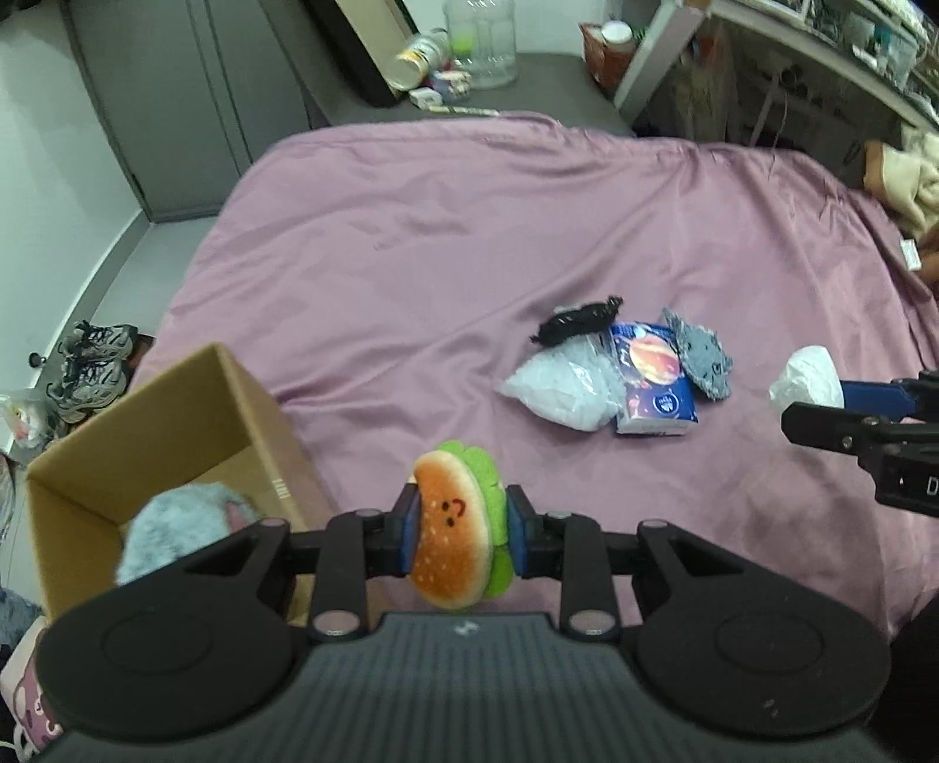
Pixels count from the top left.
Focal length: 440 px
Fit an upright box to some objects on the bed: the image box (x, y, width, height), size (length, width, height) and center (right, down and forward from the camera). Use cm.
white plastic bag: [498, 335, 127, 96], [6.2, 5.5, 3.5], [5.8, 0.9, 26.1] cm

